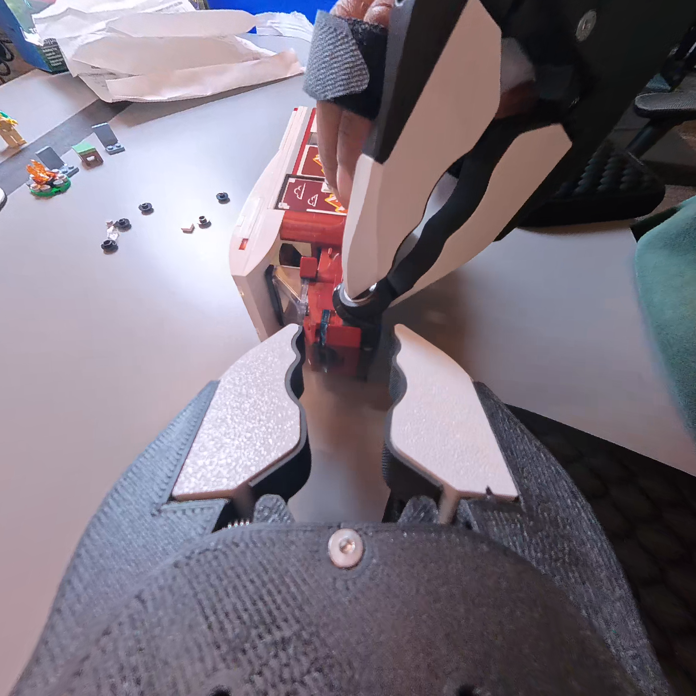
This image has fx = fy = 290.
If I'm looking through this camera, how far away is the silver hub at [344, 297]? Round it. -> The silver hub at [344, 297] sits about 0.13 m away.
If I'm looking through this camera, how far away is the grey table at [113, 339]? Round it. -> The grey table at [113, 339] sits about 0.19 m away.
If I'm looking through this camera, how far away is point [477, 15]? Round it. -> Point [477, 15] sits about 0.07 m away.
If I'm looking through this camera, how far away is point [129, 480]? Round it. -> Point [129, 480] sits about 0.06 m away.
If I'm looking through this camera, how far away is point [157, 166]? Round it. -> Point [157, 166] sits about 0.30 m away.
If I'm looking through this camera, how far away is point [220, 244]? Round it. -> Point [220, 244] sits about 0.24 m away.
